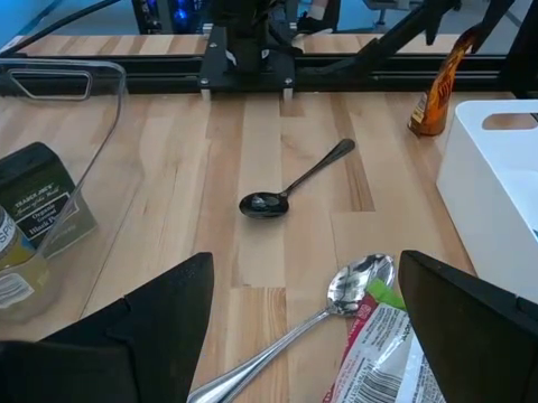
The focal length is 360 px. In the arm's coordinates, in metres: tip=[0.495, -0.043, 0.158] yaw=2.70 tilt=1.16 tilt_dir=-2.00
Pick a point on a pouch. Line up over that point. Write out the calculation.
Pouch: pixel (378, 347)
Spot straight below the gripper: below the picture
Error right in the picture ≈ 0.049 m
Error up in the picture ≈ 0.035 m
Picture right, in the arm's axes = (cos(yaw), sin(yaw)) = (cos(2.70), sin(2.70)) = (-0.904, 0.427)
Picture up, in the arm's axes = (-sin(yaw), cos(yaw)) = (-0.427, -0.904)
Move = error right * picture right + error up * picture up = 0.049 * (-0.904, 0.427) + 0.035 * (-0.427, -0.904) = (-0.059, -0.011) m
Goal = tip + move = (0.495, -0.043) + (-0.059, -0.011) = (0.436, -0.054) m
Distance to move = sqrt((-0.059)^2 + (-0.011)^2) = 0.060 m
Lined up to begin with (within 0.02 m)? 0.060 >= 0.02, so no
